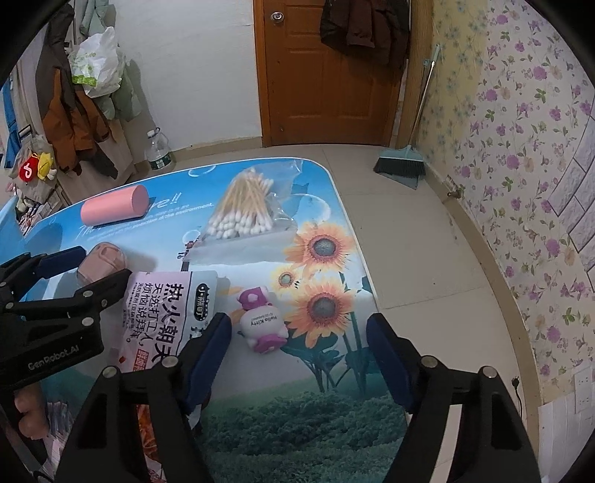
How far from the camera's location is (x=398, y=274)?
2.605 feet

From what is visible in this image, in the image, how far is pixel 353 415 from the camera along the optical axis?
3.54 inches

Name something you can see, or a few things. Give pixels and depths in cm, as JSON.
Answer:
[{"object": "wooden door", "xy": [327, 74], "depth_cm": 102.3}, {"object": "sunflower table mat", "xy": [327, 308], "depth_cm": 13.0}, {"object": "Hello Kitty toy", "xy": [260, 323], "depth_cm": 10.6}, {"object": "broom", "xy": [404, 164], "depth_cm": 110.0}, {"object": "snack packet", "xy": [167, 316], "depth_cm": 11.6}]

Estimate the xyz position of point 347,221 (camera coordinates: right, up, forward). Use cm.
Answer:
(3.9, 2.6, 17.7)

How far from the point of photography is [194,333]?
0.112m

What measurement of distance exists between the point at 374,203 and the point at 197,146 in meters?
1.185

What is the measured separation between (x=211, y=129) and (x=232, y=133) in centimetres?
14.6

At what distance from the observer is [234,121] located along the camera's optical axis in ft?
4.038

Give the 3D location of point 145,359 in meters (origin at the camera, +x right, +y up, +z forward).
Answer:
(-0.086, -0.059, 0.097)

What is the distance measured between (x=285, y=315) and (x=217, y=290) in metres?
0.047

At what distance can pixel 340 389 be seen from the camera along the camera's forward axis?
10.0 centimetres

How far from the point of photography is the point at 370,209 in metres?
1.011

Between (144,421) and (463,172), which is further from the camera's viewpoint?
(463,172)

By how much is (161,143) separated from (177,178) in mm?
1360

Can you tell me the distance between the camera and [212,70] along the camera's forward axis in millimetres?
924

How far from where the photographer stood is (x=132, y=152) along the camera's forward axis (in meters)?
1.209

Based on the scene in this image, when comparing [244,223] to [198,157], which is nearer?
[244,223]

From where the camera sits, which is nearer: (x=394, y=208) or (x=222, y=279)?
(x=222, y=279)
